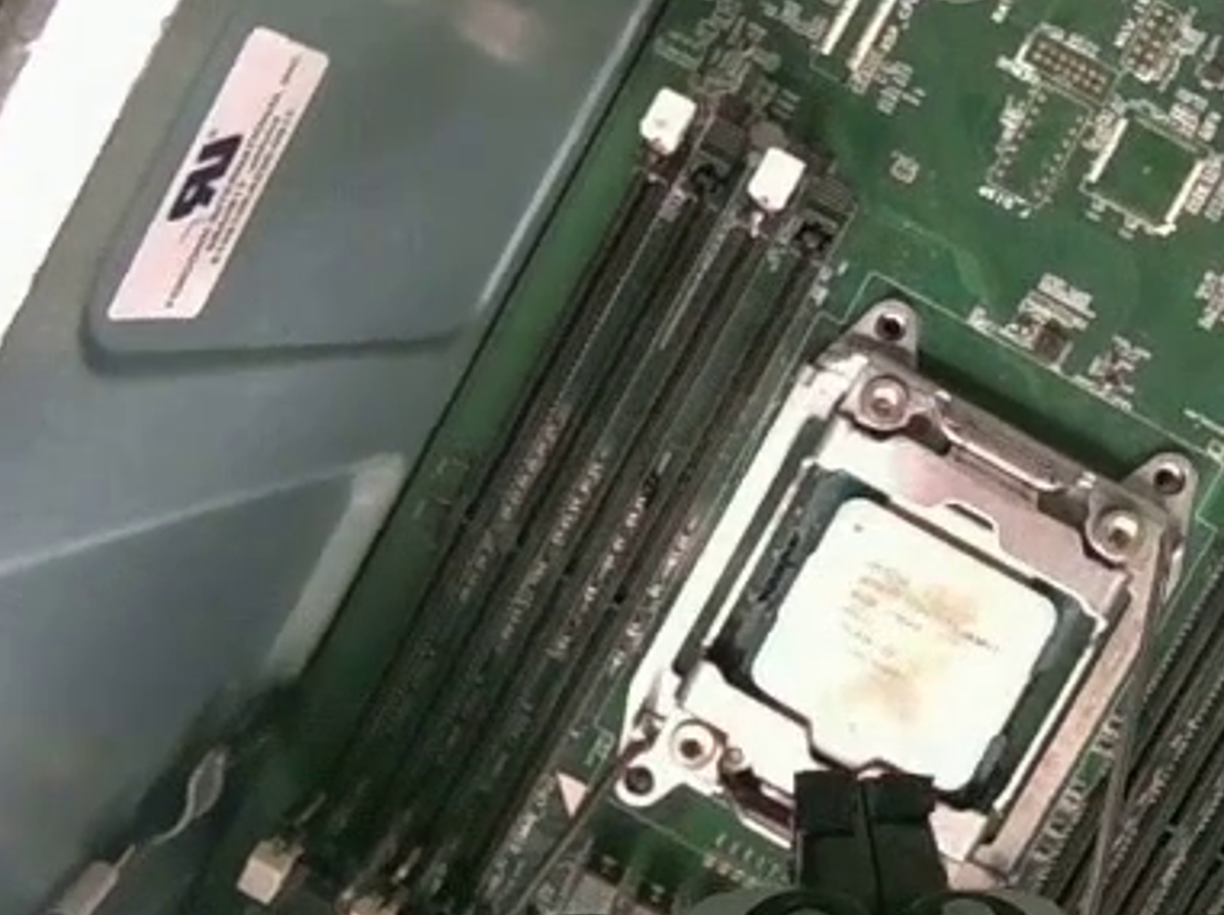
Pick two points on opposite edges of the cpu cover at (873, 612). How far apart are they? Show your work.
True size ≈ 7.6 cm
Edges: (714, 527), (1094, 730)
Apparent size = √((1094 - 714)² + (730 - 527)²) = 431 px
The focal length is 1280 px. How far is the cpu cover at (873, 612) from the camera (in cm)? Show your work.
Depth = focal length · true size / apparent size = 1280 · 7.6 / 431 = 22.6 cm
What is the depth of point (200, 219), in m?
0.121
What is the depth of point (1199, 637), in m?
0.222
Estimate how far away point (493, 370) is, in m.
0.230
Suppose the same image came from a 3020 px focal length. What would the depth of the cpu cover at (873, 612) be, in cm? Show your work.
Depth = focal length · true size / apparent size = 3020 · 7.6 / 431 = 53.3 cm
